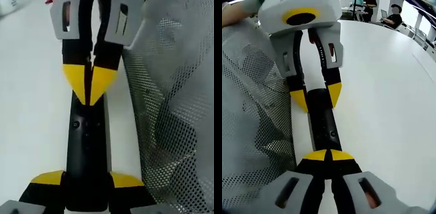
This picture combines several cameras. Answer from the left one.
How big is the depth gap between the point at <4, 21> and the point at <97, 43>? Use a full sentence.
The depth gap between the point at <97, 43> and the farther point at <4, 21> is 225 millimetres.
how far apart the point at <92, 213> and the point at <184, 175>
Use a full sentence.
The real-world distance between the point at <92, 213> and the point at <184, 175> is approximately 112 millimetres.
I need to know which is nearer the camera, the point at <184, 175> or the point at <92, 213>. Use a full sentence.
The nearer to the camera, of the point at <184, 175> and the point at <92, 213>, is the point at <92, 213>.
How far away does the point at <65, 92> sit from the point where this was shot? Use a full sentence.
The picture puts the point at <65, 92> at a depth of 181 millimetres.
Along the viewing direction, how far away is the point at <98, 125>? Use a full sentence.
In camera coordinates, the point at <98, 125> has a depth of 144 millimetres.
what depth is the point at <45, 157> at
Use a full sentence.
The camera sees the point at <45, 157> at a depth of 132 millimetres.
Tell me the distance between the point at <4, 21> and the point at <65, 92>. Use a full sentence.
The real-world distance between the point at <4, 21> and the point at <65, 92> is approximately 460 millimetres.
